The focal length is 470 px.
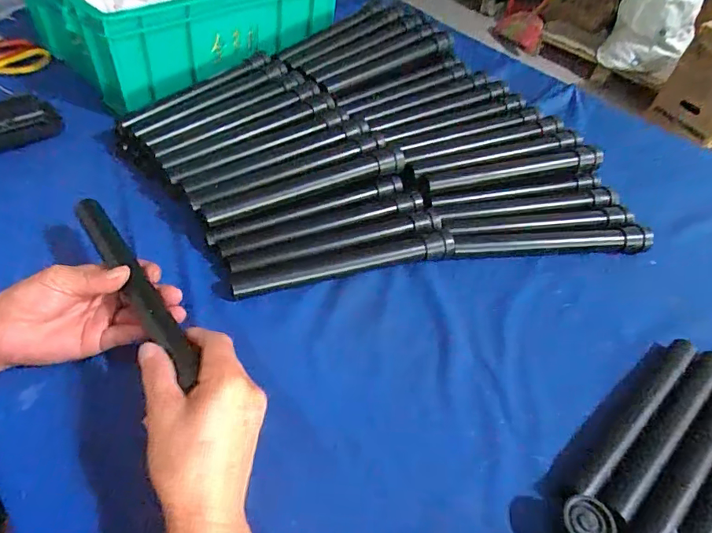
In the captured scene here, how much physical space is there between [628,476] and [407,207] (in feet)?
1.107

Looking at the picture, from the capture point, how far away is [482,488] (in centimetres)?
38.5

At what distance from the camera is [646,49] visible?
2160mm

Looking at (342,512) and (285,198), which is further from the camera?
(285,198)

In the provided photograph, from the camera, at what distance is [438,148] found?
0.618 m

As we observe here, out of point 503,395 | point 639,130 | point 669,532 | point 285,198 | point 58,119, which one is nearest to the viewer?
point 669,532

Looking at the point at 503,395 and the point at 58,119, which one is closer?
the point at 503,395

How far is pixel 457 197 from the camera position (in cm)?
58.5

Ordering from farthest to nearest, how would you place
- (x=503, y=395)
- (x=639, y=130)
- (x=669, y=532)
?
(x=639, y=130)
(x=503, y=395)
(x=669, y=532)

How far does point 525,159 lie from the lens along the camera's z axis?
616 millimetres

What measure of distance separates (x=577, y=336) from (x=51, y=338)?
499 millimetres

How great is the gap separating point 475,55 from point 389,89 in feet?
0.775

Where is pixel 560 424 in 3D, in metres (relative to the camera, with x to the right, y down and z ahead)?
(0.184, 0.142, 0.428)

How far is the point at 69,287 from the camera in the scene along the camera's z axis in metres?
0.380

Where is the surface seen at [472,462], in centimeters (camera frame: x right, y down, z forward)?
(9.8, 16.5, 39.9)

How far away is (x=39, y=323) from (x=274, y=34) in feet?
1.803

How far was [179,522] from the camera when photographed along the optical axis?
10.95 inches

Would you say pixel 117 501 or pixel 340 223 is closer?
pixel 117 501

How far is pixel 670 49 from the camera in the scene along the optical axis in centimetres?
212.5

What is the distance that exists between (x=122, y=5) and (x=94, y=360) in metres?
0.422

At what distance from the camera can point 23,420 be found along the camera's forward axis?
1.241 ft

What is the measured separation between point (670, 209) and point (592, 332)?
269 mm

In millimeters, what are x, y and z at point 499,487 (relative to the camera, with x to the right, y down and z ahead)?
(117, 180, 386)
